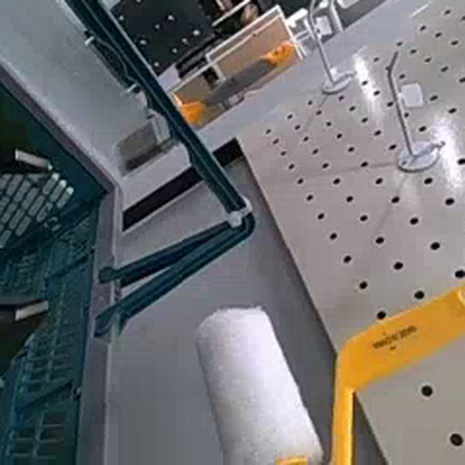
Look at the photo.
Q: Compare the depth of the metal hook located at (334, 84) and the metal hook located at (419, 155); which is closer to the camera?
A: the metal hook located at (419, 155)
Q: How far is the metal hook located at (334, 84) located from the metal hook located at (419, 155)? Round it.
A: They're about 18 cm apart.
